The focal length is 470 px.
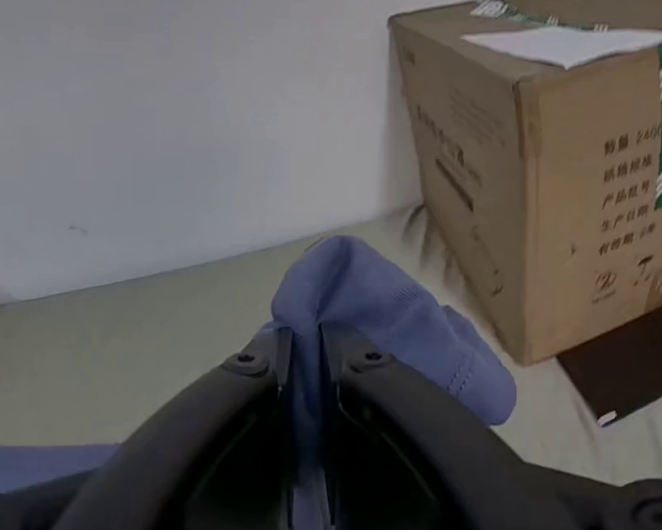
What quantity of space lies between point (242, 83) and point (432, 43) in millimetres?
483

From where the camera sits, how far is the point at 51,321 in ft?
3.683

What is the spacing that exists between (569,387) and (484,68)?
51.5 cm

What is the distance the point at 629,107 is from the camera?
55.0cm

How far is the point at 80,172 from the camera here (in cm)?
106.5

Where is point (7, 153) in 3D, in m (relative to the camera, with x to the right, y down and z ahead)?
(-0.821, -0.231, 1.000)

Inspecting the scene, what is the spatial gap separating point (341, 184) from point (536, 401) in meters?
0.730

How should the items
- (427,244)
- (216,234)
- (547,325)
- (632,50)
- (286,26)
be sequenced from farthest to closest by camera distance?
(216,234)
(427,244)
(286,26)
(547,325)
(632,50)

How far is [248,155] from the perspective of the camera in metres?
1.121

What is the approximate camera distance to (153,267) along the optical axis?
4.106 feet

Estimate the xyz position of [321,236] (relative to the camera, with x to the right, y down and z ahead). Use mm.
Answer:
(-26, -73, 1226)

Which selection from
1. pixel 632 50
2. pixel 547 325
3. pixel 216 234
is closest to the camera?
pixel 632 50

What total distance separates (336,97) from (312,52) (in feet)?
0.410

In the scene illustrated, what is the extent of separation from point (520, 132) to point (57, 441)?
94.9 centimetres

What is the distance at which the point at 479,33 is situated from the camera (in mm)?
693

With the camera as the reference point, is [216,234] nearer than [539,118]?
No

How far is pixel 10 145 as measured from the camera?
3.245 feet

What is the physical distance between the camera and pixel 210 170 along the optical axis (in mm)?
1124

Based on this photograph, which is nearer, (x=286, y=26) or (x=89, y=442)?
(x=89, y=442)

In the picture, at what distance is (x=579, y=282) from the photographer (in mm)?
720

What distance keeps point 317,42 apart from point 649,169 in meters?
0.749

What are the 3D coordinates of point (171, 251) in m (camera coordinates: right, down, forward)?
(-0.424, -0.024, 1.235)

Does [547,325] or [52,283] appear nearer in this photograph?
[547,325]
